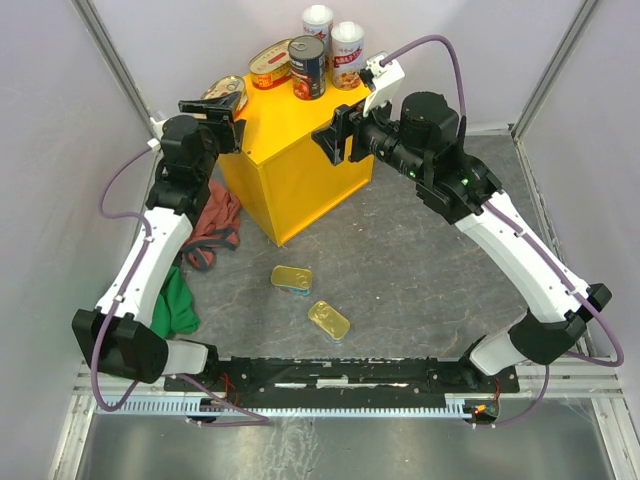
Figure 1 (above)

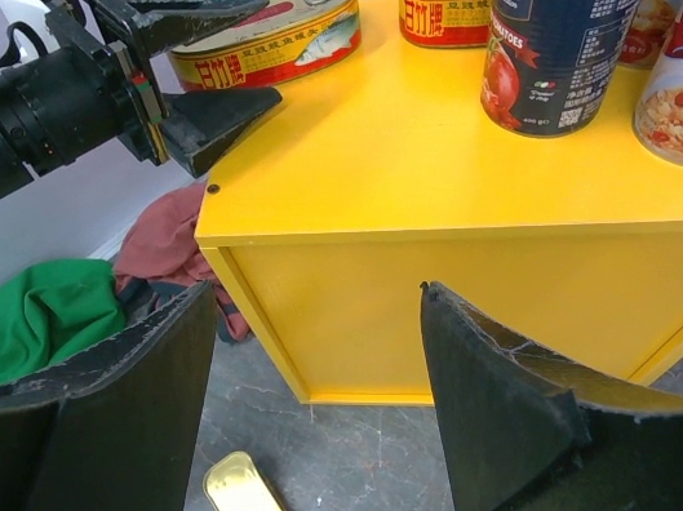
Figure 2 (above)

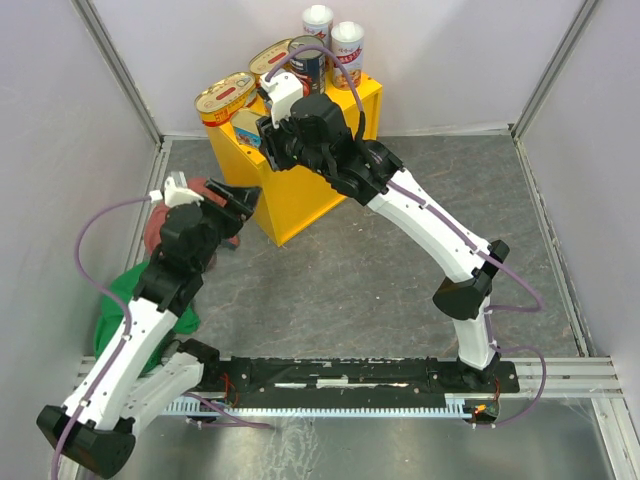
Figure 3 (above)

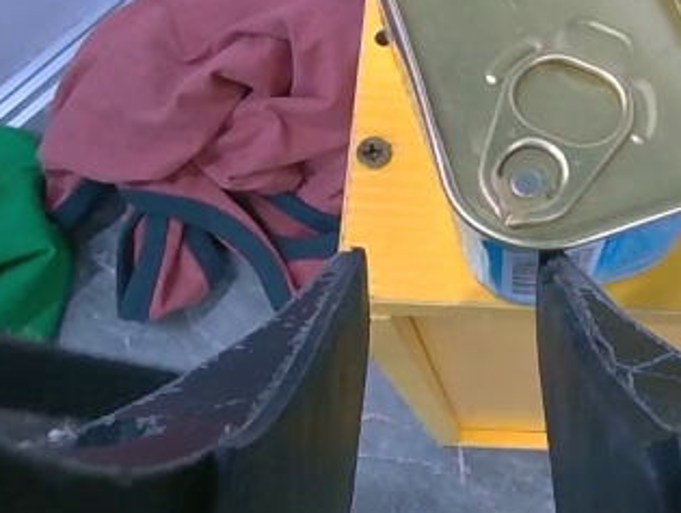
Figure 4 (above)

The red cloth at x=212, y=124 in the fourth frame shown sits fifty-three centimetres from the camera.
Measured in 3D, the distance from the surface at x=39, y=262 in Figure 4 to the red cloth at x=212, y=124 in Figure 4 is fourteen centimetres.
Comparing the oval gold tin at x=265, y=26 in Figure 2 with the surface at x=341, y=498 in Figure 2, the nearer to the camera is the oval gold tin at x=265, y=26 in Figure 2.
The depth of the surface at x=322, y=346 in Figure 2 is forty-six centimetres.
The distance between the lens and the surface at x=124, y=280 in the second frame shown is sixty-seven centimetres.
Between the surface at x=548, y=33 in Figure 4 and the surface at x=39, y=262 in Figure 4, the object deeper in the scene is the surface at x=39, y=262 in Figure 4.
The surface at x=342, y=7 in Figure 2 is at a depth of thirty-four centimetres.
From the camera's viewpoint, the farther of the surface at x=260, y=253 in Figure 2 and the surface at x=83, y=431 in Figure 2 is the surface at x=260, y=253 in Figure 2.
